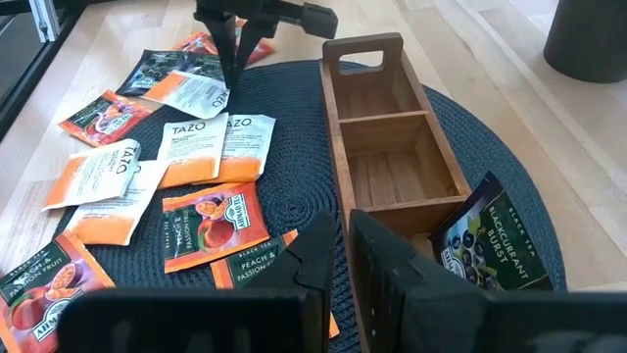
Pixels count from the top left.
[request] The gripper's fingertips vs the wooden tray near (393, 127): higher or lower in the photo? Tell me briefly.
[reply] In the photo, the gripper's fingertips appear lower than the wooden tray near (393, 127).
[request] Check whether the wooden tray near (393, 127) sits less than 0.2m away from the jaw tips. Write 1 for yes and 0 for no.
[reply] 1
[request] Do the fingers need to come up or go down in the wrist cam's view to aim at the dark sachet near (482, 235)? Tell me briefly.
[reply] Direction: down.
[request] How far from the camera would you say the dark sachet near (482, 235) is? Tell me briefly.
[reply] Its depth is about 0.162m.
